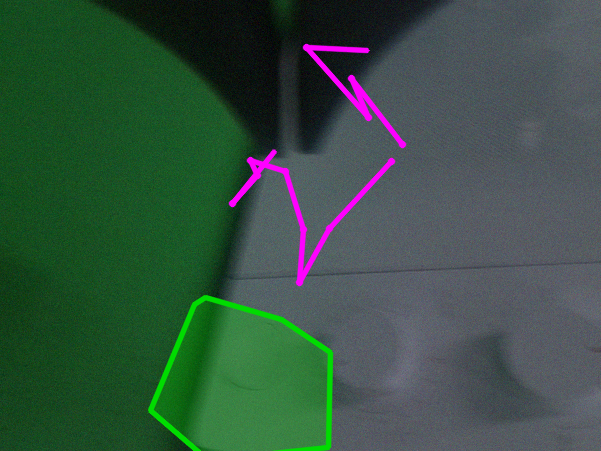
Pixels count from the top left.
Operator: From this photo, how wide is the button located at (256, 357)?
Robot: 3.4 cm
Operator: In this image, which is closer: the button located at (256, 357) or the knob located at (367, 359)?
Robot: the knob
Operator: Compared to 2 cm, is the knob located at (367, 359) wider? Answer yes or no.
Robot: yes
